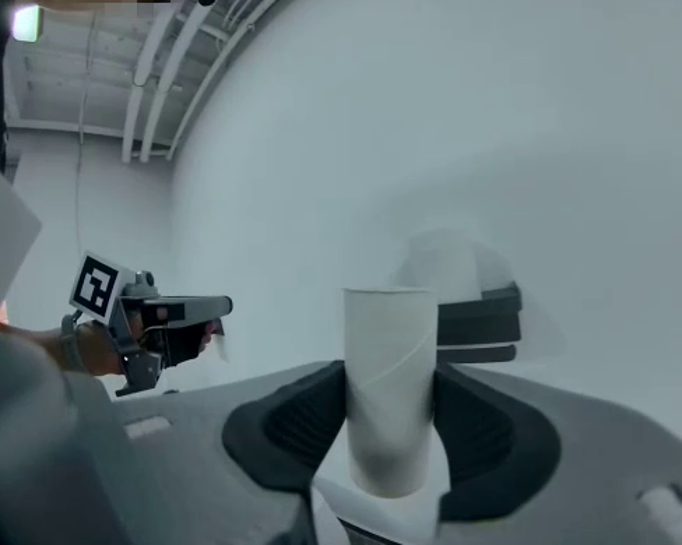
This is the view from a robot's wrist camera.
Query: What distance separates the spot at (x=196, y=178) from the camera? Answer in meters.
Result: 1.142
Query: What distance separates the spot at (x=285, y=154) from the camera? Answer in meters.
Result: 0.549
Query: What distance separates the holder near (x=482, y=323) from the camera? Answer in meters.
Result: 0.274
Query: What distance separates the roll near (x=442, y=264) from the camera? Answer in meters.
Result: 0.318
